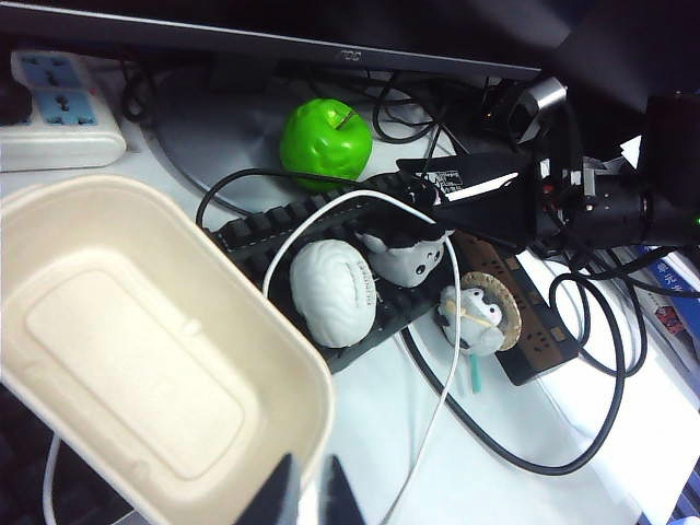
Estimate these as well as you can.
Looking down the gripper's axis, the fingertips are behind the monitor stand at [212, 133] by 38 cm.
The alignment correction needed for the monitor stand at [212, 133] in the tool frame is 13 cm to the left and 3 cm down.
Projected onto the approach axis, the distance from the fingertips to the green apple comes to 35 cm.
